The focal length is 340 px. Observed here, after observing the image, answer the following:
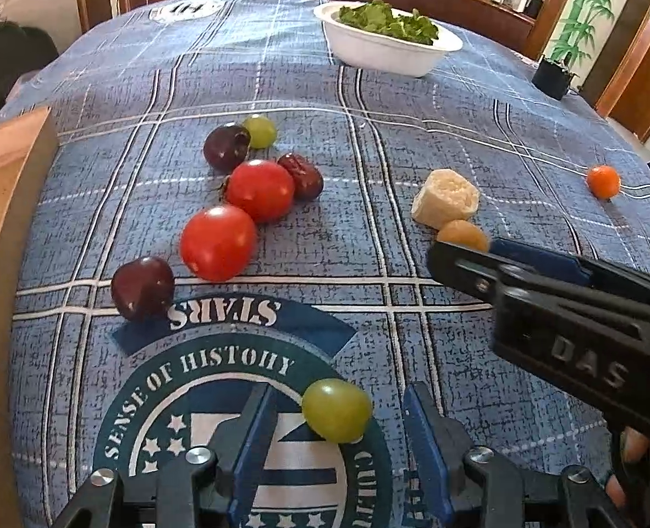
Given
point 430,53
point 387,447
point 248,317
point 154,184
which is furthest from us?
point 430,53

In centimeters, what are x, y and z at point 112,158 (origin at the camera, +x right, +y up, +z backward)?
(-14.6, 7.7, -19.4)

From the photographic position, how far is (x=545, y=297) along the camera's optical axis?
0.076 m

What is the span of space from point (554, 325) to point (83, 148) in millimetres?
292

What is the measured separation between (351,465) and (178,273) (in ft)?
0.370

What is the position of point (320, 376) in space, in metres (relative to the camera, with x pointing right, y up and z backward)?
(-0.002, -0.045, -0.130)

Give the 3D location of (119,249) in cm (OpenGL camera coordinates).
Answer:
(-10.6, 1.0, -15.3)

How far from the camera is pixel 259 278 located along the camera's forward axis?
0.153 m

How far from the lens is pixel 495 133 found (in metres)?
0.271

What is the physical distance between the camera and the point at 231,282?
0.492ft

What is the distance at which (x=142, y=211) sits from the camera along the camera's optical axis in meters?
0.169

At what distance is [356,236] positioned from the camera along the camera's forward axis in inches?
6.84

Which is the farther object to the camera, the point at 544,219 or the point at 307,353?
the point at 544,219

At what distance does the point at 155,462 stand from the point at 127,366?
4.2 cm

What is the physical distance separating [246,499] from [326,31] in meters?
0.364

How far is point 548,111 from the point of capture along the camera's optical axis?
1.136 ft

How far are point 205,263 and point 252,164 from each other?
2.15 inches

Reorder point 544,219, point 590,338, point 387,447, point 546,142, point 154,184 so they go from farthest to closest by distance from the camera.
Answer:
point 546,142 → point 544,219 → point 154,184 → point 387,447 → point 590,338

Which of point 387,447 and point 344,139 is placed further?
point 344,139

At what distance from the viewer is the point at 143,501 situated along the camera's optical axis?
0.057 meters

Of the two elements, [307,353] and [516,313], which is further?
[307,353]

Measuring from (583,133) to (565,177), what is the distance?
6.07 inches

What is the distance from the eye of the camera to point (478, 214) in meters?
0.195
